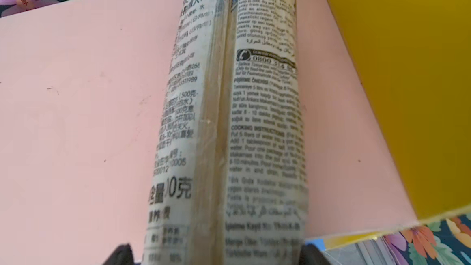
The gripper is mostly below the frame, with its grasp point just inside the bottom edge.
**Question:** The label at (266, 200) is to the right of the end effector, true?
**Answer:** yes

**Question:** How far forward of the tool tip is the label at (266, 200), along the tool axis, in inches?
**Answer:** That'd be 0.5 in.

